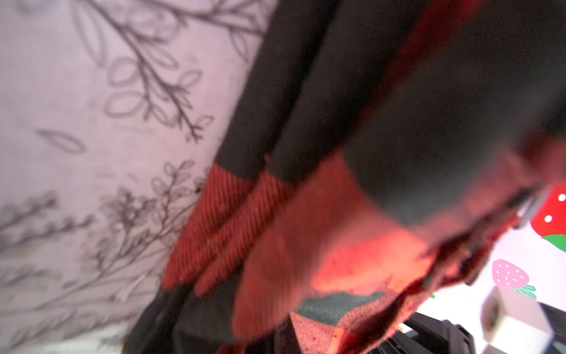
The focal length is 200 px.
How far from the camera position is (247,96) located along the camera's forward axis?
4.6 cm

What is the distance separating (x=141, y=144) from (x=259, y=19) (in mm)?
34

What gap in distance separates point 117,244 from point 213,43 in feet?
0.158

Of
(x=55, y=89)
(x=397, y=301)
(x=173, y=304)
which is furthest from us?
(x=397, y=301)

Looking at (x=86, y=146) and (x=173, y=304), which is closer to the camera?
(x=86, y=146)

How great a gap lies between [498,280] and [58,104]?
0.755m

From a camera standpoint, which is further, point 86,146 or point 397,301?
point 397,301

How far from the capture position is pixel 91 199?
40mm

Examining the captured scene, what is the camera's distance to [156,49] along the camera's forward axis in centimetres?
3.5

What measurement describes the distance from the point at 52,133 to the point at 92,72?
12mm

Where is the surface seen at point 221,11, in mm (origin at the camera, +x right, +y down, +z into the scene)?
(-11, -29, 38)

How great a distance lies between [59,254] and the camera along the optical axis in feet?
0.135

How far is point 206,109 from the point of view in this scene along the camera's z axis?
0.143ft

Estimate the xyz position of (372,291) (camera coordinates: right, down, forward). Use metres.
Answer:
(0.039, 0.047, 0.089)

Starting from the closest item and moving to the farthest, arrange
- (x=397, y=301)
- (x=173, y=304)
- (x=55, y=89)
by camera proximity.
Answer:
(x=55, y=89) → (x=173, y=304) → (x=397, y=301)

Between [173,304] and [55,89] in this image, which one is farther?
[173,304]

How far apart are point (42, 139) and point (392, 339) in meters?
0.111

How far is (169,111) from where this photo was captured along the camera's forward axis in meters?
0.040

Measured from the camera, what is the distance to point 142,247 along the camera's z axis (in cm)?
5.1

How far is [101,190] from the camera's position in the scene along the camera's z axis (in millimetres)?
40

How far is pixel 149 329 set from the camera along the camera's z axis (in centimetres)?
6.4

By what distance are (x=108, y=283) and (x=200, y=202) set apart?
0.102 feet

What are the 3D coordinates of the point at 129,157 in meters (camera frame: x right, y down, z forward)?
(-0.032, -0.004, 0.040)
